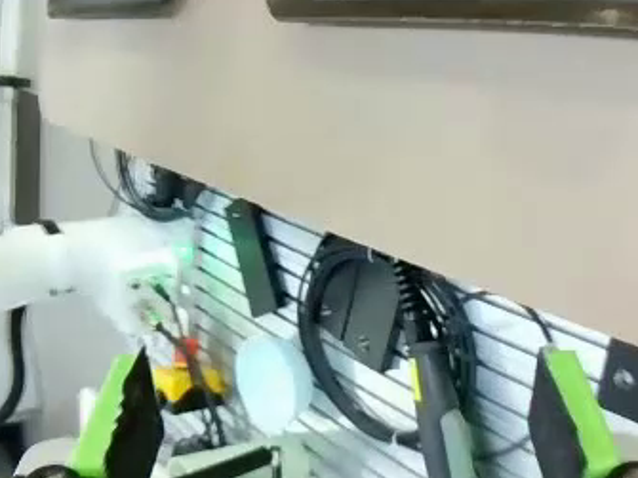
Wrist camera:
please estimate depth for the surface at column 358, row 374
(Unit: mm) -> Around 741 millimeters.
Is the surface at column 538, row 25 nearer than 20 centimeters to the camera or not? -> No.
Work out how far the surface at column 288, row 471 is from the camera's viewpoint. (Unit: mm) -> Around 812 millimeters.
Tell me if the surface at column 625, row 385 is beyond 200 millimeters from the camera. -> Yes.
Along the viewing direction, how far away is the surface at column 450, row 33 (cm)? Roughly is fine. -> Around 42 centimeters.
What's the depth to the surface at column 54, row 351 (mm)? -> Around 3953 millimeters.
